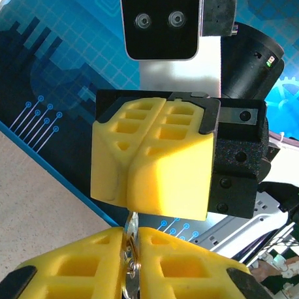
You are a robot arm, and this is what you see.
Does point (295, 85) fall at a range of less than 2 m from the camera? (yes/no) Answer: Yes
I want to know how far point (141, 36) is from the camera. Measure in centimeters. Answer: Relative to the camera, point (141, 36) sits at a depth of 14.1 cm.
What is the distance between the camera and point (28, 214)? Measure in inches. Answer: The camera is separated from point (28, 214) by 19.2 in.
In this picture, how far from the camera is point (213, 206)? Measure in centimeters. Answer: From the viewpoint of this photo, point (213, 206) is 15.2 cm away.
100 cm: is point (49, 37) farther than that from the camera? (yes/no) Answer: No
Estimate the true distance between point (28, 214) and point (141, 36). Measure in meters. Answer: Point (28, 214) and point (141, 36) are 0.462 m apart.
